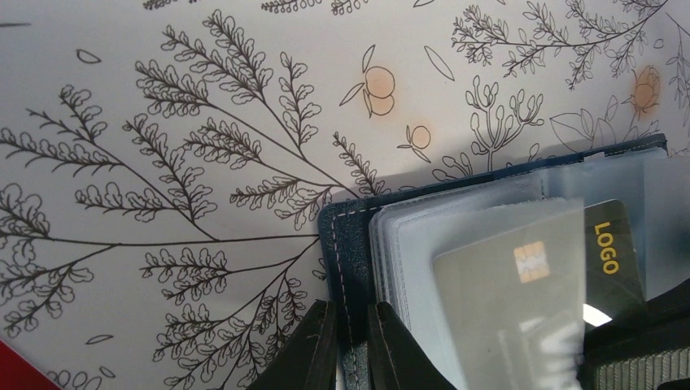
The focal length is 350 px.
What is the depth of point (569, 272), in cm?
9.8
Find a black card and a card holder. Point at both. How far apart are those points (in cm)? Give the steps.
Black card: at (614, 284), depth ≈ 9.8 cm
Card holder: at (346, 217), depth ≈ 9.6 cm
Gap in the image plane ≈ 7.8 cm
Depth gap = 9.8 - 9.6 = 0.2 cm
Total distance = √(gap in the image plane² + depth gap²) = √(7.8² + 0.2²) = 7.8 cm
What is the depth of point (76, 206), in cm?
7.3
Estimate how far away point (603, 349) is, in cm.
10.1
